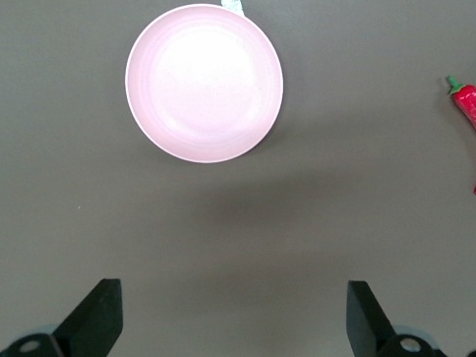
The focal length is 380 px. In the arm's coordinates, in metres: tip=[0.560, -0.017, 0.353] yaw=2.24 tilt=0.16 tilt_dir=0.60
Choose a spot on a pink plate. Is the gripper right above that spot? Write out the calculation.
Pink plate: at (205, 76)
Where the gripper would land: (254, 129)
Offset right in the picture ~ -0.063 m
Offset up in the picture ~ 0.067 m
Picture right, in the arm's axes = (cos(yaw), sin(yaw)) = (cos(2.24), sin(2.24)) = (-0.620, 0.784)
Picture up, in the arm's axes = (-sin(yaw), cos(yaw)) = (-0.784, -0.620)
Move = offset right * picture right + offset up * picture up = -0.063 * (-0.620, 0.784) + 0.067 * (-0.784, -0.620) = (-0.013, -0.091) m
Goal = tip + move = (0.560, -0.017) + (-0.013, -0.091) = (0.547, -0.108) m
Distance to move = sqrt((-0.013)**2 + (-0.091)**2) = 0.092 m
Lined up (within 0.02 m)? 0.092 >= 0.02, so no
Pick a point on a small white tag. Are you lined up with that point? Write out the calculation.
Small white tag: at (231, 2)
Where the gripper would land: (254, 129)
Offset right in the picture ~ -0.027 m
Offset up in the picture ~ 0.158 m
Picture right, in the arm's axes = (cos(yaw), sin(yaw)) = (cos(2.24), sin(2.24)) = (-0.620, 0.784)
Picture up, in the arm's axes = (-sin(yaw), cos(yaw)) = (-0.784, -0.620)
Move = offset right * picture right + offset up * picture up = -0.027 * (-0.620, 0.784) + 0.158 * (-0.784, -0.620) = (-0.107, -0.119) m
Goal = tip + move = (0.560, -0.017) + (-0.107, -0.119) = (0.453, -0.136) m
Distance to move = sqrt((-0.107)**2 + (-0.119)**2) = 0.160 m
Lined up (within 0.02 m)? 0.160 >= 0.02, so no
